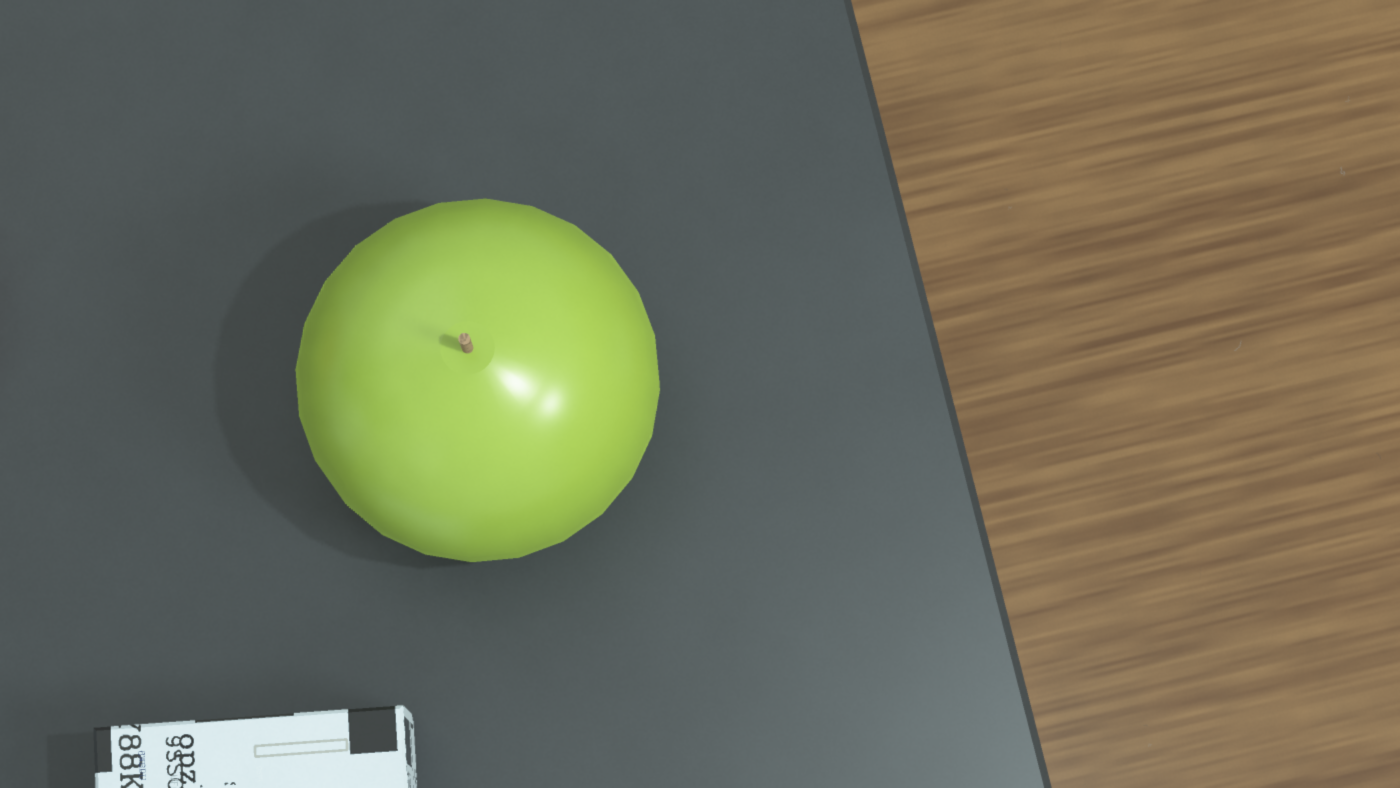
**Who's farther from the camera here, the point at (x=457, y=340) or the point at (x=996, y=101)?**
The point at (x=996, y=101).

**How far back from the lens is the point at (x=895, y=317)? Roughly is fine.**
0.80 m.

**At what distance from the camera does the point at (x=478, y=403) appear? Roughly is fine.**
0.72 m.

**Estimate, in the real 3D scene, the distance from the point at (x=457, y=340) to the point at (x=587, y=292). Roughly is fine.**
0.03 m.

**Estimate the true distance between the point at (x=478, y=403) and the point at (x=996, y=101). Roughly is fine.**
0.97 m.

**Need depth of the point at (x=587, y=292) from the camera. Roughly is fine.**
0.74 m.

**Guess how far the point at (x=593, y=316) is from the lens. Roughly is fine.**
0.73 m.

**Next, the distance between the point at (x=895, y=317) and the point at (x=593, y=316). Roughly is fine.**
0.10 m.

